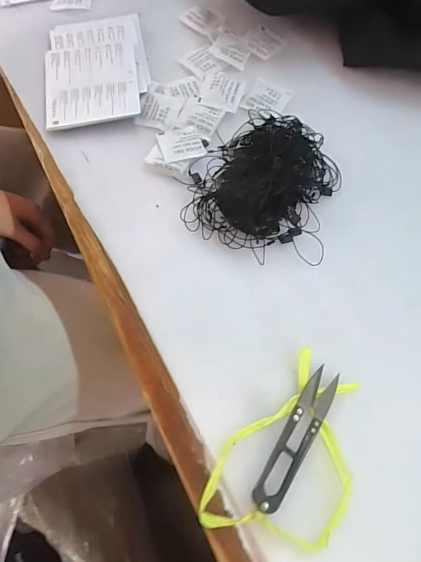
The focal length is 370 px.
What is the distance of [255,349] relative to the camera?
27.1cm

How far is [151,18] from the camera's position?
0.410 meters

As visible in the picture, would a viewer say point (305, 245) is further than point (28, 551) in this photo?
No

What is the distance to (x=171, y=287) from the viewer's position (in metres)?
0.298

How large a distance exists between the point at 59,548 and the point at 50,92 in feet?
1.517

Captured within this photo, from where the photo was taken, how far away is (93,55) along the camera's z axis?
383 mm

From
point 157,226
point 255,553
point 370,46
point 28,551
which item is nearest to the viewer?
point 255,553

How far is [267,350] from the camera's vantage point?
0.270 metres

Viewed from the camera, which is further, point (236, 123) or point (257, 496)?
point (236, 123)

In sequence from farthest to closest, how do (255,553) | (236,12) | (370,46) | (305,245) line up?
(236,12)
(370,46)
(305,245)
(255,553)

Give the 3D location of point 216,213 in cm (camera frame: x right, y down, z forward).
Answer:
(0.5, -5.7, 31.0)

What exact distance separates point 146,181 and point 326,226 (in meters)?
0.165

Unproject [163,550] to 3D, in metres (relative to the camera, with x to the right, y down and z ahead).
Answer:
(-0.096, 0.555, 0.764)

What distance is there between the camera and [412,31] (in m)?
0.338

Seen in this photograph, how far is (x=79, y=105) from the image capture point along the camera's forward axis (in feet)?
1.183

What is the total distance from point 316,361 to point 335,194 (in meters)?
0.154

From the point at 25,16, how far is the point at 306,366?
1.607 ft

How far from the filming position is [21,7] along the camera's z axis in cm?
42.6

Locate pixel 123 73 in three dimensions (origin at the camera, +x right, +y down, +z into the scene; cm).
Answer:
(-8.7, -20.7, 37.0)

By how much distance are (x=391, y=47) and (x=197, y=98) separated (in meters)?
0.190

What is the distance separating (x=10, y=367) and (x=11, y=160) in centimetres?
32.4

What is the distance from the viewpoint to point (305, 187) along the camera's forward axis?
31.3 centimetres

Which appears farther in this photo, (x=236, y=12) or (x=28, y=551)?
(x=28, y=551)
